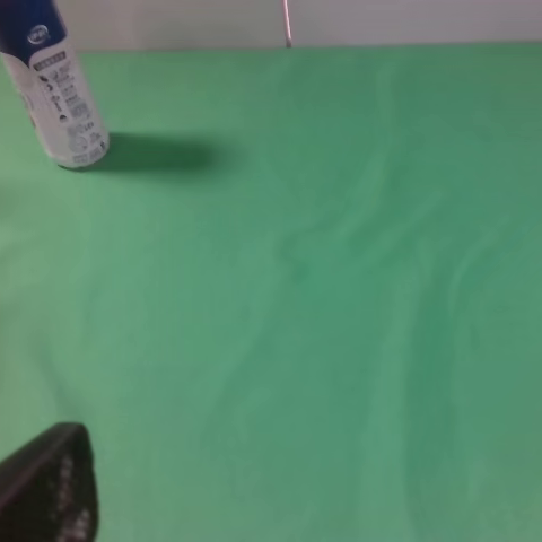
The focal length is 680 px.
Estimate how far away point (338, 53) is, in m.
0.644
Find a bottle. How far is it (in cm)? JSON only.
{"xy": [38, 55], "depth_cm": 47.0}
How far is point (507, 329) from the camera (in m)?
0.428
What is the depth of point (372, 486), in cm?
36.5
